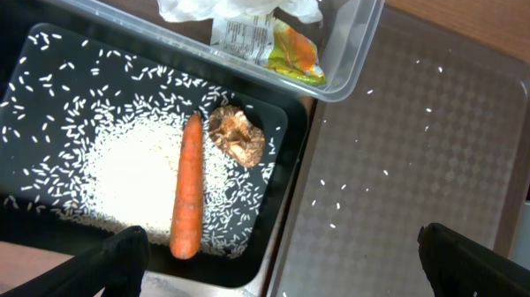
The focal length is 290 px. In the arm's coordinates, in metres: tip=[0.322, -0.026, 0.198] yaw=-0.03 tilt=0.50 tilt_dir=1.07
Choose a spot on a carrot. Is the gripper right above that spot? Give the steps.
Carrot: pixel (186, 187)
Spot straight below the gripper: (235, 168)
Offset right in the picture: about -0.046 m
Offset up in the picture: about -0.013 m
Picture right, in the arm's axes = (cos(yaw), sin(yaw)) = (cos(-0.03), sin(-0.03)) = (1.000, -0.030)
Picture up, in the arm's axes = (-sin(yaw), cos(yaw)) = (0.030, 1.000)
Move = offset right * picture right + offset up * picture up = -0.046 * (1.000, -0.030) + (-0.013) * (0.030, 1.000) = (-0.046, -0.012) m
Target = tip + move = (0.322, -0.026) + (-0.046, -0.012) = (0.276, -0.038) m
Distance to move = sqrt((-0.046)^2 + (-0.012)^2) = 0.048 m
Lined up (within 0.02 m)? 0.048 >= 0.02, so no
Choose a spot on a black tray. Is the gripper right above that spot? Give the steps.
Black tray: pixel (276, 211)
Spot straight below the gripper: (235, 168)
Offset right in the picture: about 0.040 m
Offset up in the picture: about -0.043 m
Picture right, in the arm's axes = (cos(yaw), sin(yaw)) = (cos(-0.03), sin(-0.03)) = (1.000, -0.030)
Picture up, in the arm's axes = (-sin(yaw), cos(yaw)) = (0.030, 1.000)
Move = offset right * picture right + offset up * picture up = 0.040 * (1.000, -0.030) + (-0.043) * (0.030, 1.000) = (0.039, -0.044) m
Target = tip + move = (0.322, -0.026) + (0.039, -0.044) = (0.361, -0.070) m
Distance to move = sqrt(0.039^2 + (-0.044)^2) = 0.059 m
Lined up (within 0.02 m)? 0.059 >= 0.02, so no
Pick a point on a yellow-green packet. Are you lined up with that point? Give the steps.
Yellow-green packet: pixel (287, 51)
Spot straight below the gripper: (235, 168)
Offset right in the picture: about 0.043 m
Offset up in the picture: about 0.109 m
Picture right, in the arm's axes = (cos(yaw), sin(yaw)) = (cos(-0.03), sin(-0.03)) = (1.000, -0.030)
Picture up, in the arm's axes = (-sin(yaw), cos(yaw)) = (0.030, 1.000)
Move = offset right * picture right + offset up * picture up = 0.043 * (1.000, -0.030) + 0.109 * (0.030, 1.000) = (0.046, 0.108) m
Target = tip + move = (0.322, -0.026) + (0.046, 0.108) = (0.368, 0.082) m
Distance to move = sqrt(0.046^2 + 0.108^2) = 0.117 m
Lined up (within 0.02 m)? 0.117 >= 0.02, so no
